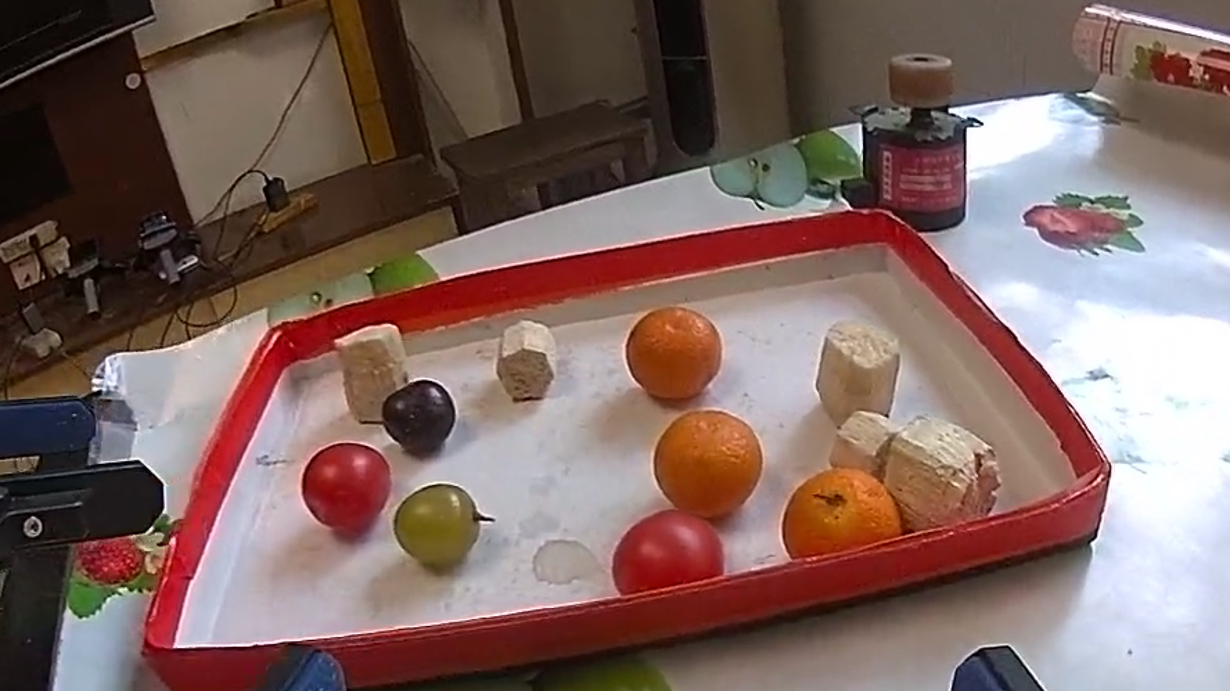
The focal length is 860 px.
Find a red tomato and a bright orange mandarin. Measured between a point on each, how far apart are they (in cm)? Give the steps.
Red tomato: pixel (346, 482), depth ≈ 28.2 cm
Bright orange mandarin: pixel (708, 457), depth ≈ 26.1 cm
Gap across the image ≈ 12.3 cm
Depth gap = 28.2 − 26.1 = 2.1 cm
Total distance = √(gap across the image² + depth gap²) = √(12.3² + 2.1²) = 12.5 cm
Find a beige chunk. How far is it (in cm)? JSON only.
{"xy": [939, 470], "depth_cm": 23.4}
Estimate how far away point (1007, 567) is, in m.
0.242
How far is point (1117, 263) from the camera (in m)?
0.380
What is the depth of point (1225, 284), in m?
0.351
